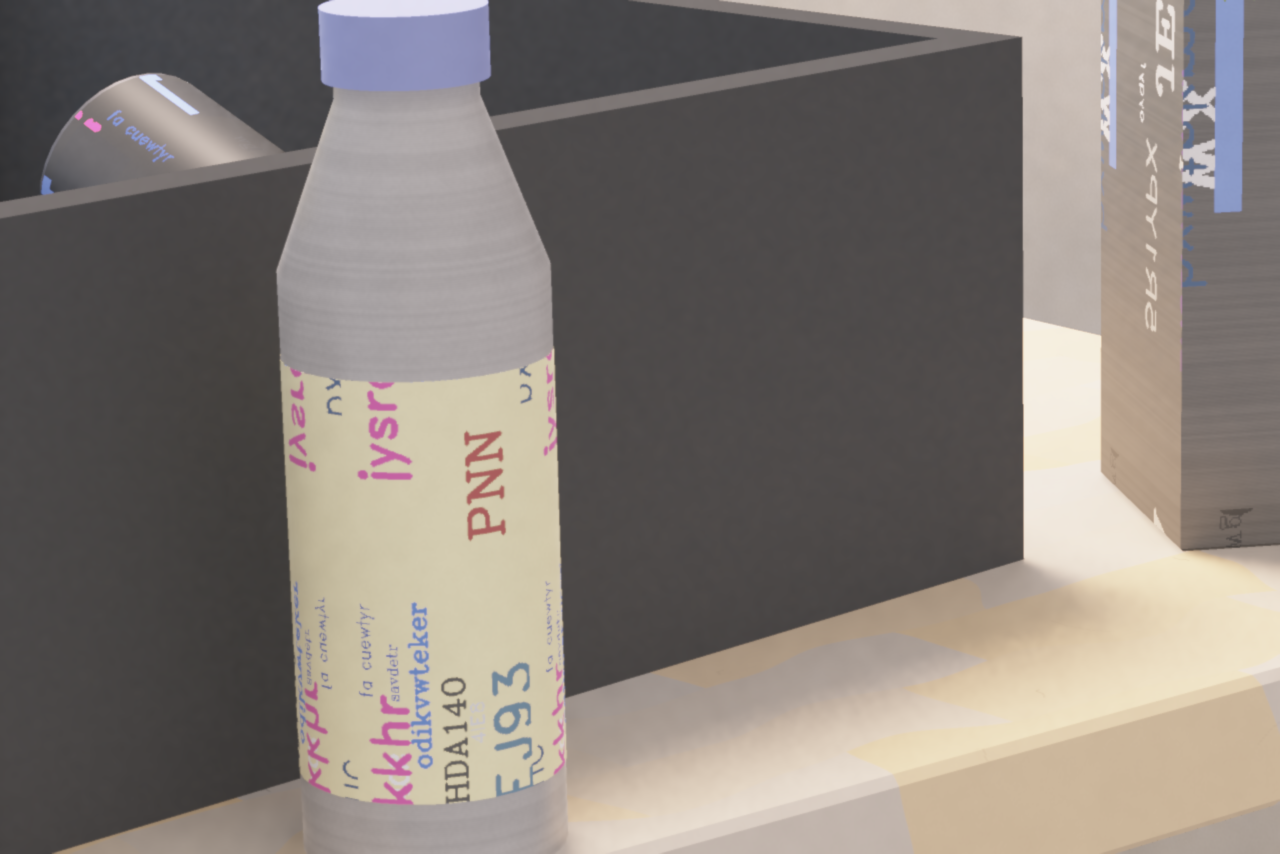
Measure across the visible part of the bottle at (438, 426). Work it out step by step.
Physical size ~ 4.8 cm
Endpoints: (284, 432), (555, 422)
Size in pixels = sqrt((555 - 284)**2 + (432 - 422)**2) = 271 px
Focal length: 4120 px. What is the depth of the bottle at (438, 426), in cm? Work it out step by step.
Depth = focal length * physical size / size in pixels = 4120 * 4.8 / 271 = 73.0 cm
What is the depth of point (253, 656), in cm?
78.9
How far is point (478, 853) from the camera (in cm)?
74.3
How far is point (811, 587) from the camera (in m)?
0.89
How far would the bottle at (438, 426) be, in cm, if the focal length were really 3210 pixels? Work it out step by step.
Depth = focal length * physical size / size in pixels = 3210 * 4.8 / 271 = 56.9 cm
